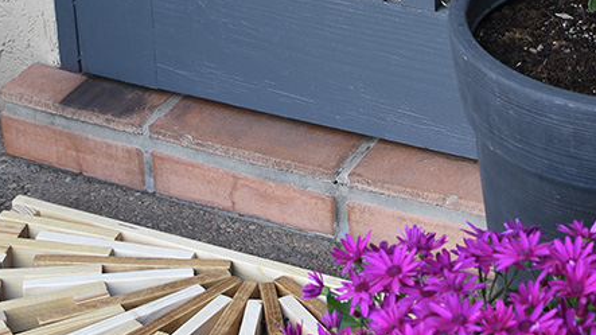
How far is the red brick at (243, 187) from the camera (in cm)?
260.0
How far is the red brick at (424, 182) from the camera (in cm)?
244.9
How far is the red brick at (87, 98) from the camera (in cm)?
278.1
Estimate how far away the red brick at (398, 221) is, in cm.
245.4
